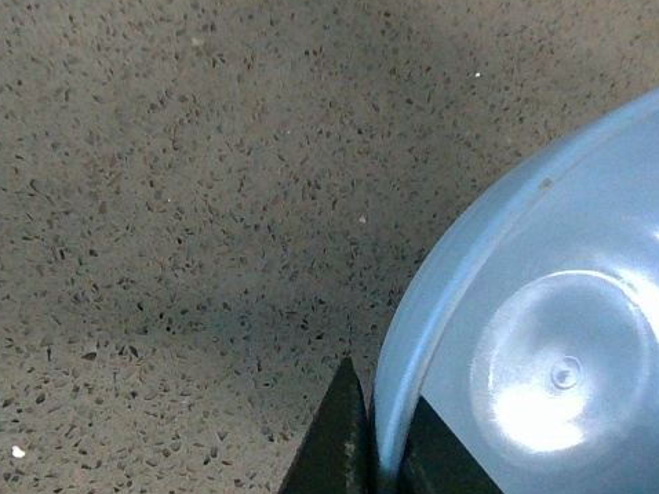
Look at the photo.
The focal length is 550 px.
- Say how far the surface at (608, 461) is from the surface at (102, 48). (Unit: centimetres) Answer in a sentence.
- Measured in 3D, the distance from the surface at (608, 461) to the surface at (102, 48) is 18.4 centimetres.
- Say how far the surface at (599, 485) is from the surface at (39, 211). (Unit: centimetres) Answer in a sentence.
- Measured in 3D, the distance from the surface at (599, 485) to the surface at (39, 211) is 16.8 centimetres.
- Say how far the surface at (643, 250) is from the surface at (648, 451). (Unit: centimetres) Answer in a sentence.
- Measured in 3D, the distance from the surface at (643, 250) to the surface at (648, 451) is 5.5 centimetres.
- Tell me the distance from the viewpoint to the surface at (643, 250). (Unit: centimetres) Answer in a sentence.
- Along the camera's viewing axis, the surface at (643, 250) is 13.8 centimetres out.
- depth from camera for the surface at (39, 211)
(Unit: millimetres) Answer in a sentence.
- Seen from the camera, the surface at (39, 211) lies at a depth of 149 millimetres.
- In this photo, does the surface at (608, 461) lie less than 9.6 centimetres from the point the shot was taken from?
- no
